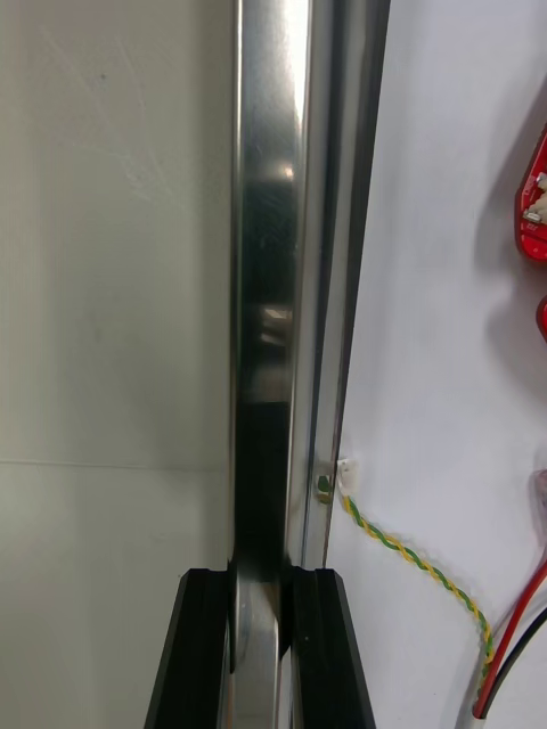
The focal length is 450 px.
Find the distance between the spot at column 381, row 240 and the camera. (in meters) about 0.094 m
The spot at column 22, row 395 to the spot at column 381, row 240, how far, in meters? about 0.090 m
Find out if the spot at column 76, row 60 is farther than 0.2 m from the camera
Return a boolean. false
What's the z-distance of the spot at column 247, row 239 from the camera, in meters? about 0.068 m
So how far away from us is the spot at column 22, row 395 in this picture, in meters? about 0.107 m
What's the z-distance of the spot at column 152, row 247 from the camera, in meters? about 0.096 m
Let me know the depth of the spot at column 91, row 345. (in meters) about 0.103 m
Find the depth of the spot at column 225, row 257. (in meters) about 0.096 m
